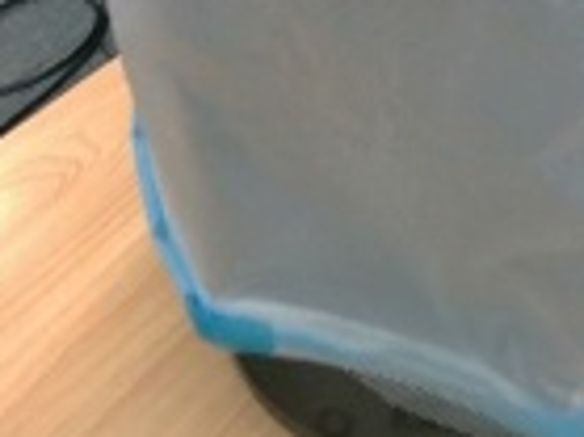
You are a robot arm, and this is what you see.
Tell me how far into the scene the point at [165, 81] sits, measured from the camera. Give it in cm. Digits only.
22.4
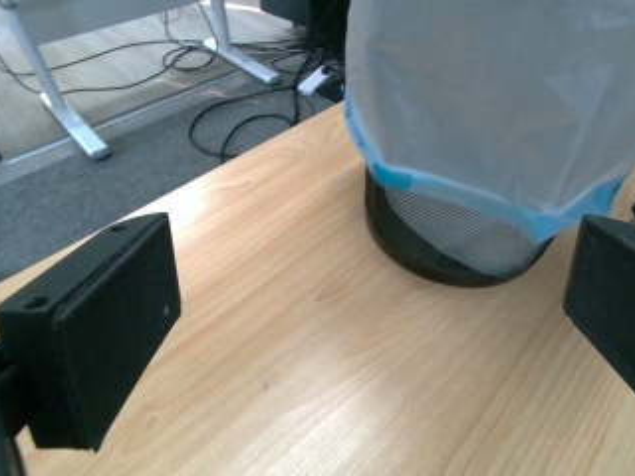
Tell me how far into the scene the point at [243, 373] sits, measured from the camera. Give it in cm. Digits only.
33.7
